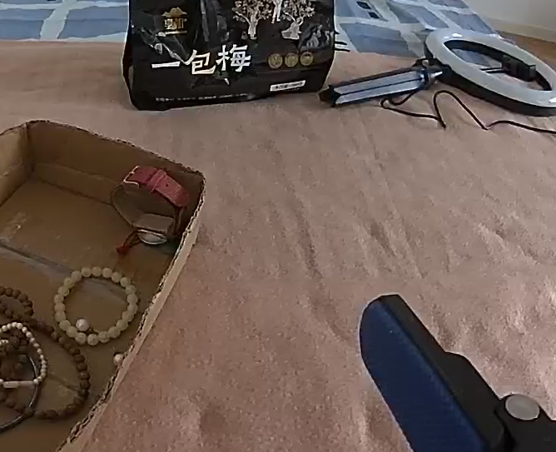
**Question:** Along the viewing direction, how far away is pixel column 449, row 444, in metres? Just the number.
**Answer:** 0.083

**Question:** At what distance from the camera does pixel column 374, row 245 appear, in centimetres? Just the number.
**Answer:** 43.6

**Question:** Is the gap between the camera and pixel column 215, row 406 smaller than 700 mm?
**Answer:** yes

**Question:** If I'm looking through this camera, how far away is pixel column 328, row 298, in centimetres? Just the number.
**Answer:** 38.6

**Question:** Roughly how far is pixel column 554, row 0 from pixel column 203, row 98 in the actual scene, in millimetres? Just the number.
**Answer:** 1987

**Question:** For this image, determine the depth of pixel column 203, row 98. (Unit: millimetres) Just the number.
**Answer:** 539

